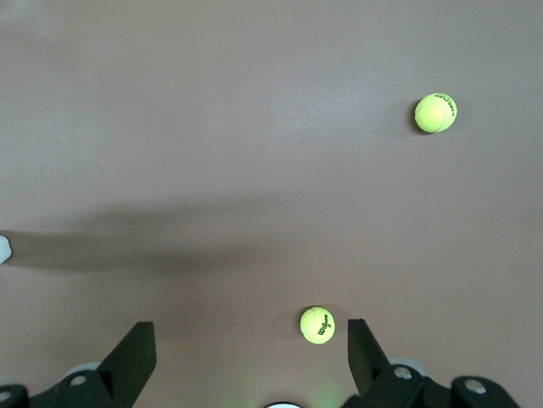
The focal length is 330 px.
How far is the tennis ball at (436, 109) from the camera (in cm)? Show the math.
True size ≈ 6.4 cm
Edges: (436, 93), (436, 132)
Apparent size = 132 − 93 = 39 px
Depth = focal length × true size ÷ apparent size = 330 × 6.4 ÷ 39 = 54.2 cm
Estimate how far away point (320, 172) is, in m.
0.630
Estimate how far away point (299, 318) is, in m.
0.687
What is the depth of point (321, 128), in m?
0.615
